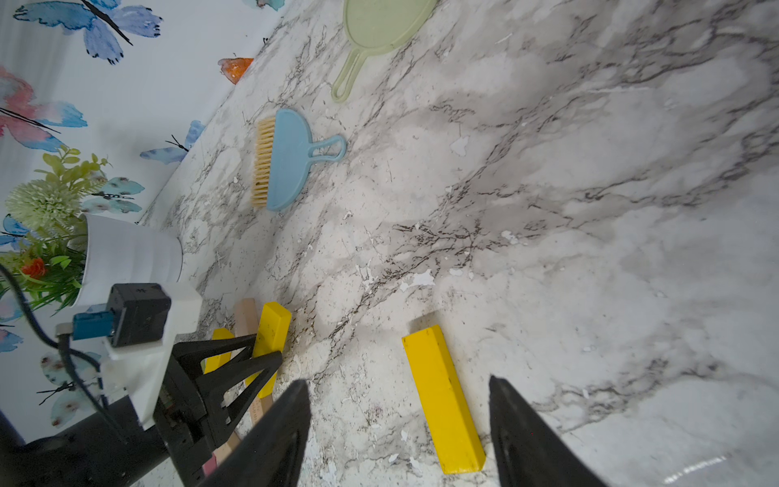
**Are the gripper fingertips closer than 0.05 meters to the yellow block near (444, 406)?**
no

